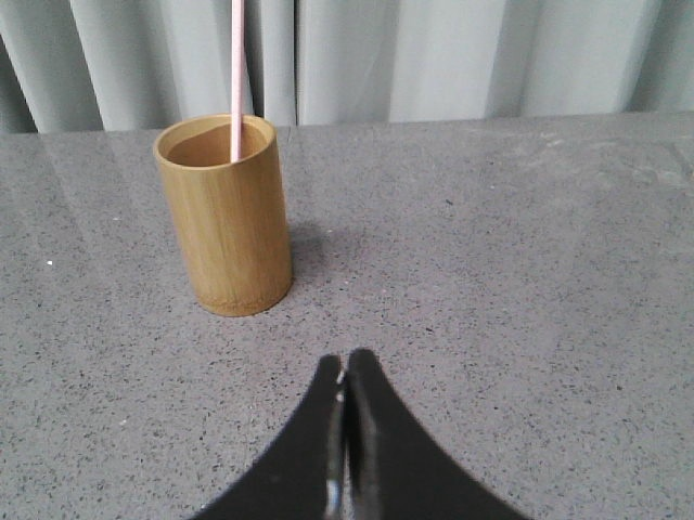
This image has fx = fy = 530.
**Question:** What distance is point x=191, y=185 from the camera at? Answer in a sentence.
**Answer:** I'd estimate 33.0 cm.

**Question:** Estimate the distance that separates point x=666, y=489 and point x=467, y=186. Tell me briefly.
**Answer:** Around 32.2 cm.

**Question:** Would point x=131, y=37 be more than 100 cm from the camera in this shot?
**Answer:** No.

**Question:** i need the depth for point x=158, y=117
Answer in a sentence.
**Answer:** Point x=158, y=117 sits about 69.5 cm away.

